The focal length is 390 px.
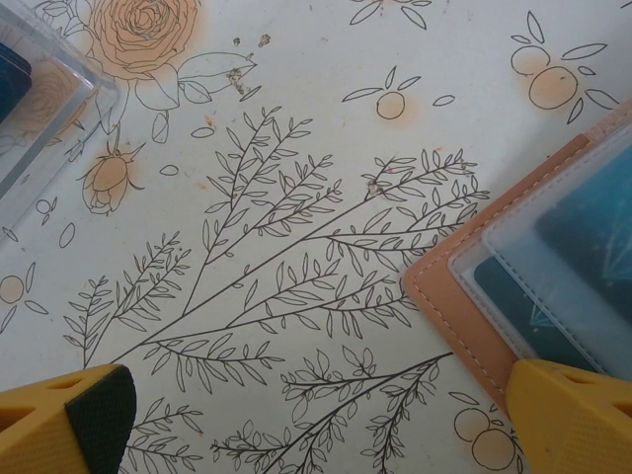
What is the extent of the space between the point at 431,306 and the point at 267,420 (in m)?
0.054

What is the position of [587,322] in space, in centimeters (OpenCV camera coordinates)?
(6.3, 1.9, 8.8)

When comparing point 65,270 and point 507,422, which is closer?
point 507,422

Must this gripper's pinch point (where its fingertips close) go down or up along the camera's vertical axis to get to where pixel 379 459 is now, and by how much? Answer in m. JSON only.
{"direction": "down", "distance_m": 0.023}

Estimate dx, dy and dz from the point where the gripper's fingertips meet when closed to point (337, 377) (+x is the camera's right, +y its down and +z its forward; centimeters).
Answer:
(0.5, 0.3, 1.1)

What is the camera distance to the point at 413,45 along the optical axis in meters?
0.112

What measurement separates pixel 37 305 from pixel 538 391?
0.467ft

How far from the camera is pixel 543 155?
102 millimetres

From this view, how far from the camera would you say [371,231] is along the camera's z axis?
0.353 feet

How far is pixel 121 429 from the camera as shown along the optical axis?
0.090 m

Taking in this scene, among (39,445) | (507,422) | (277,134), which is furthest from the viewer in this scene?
(277,134)

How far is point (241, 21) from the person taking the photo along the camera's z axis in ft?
0.404

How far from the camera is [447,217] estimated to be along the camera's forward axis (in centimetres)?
10.5

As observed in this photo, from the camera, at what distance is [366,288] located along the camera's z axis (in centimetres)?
10.6

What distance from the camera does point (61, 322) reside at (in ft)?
0.396

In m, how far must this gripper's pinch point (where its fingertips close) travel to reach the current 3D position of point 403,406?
0.025

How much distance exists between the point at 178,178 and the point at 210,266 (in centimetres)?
3.0

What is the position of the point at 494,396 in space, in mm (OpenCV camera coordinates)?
(46, 40, 97)

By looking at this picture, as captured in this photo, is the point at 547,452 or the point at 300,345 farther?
the point at 300,345

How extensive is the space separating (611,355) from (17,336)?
0.165 metres

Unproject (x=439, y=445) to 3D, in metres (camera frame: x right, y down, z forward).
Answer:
(0.033, 0.053, 0.098)

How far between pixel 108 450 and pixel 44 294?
0.205ft

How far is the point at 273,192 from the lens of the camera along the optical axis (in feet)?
0.374

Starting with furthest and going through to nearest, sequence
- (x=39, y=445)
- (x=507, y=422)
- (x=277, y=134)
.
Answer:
(x=277, y=134) → (x=507, y=422) → (x=39, y=445)

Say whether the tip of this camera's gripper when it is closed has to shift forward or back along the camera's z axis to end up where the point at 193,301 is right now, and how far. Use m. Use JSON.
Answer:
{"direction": "forward", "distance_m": 0.021}

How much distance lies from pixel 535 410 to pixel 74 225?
0.452 ft
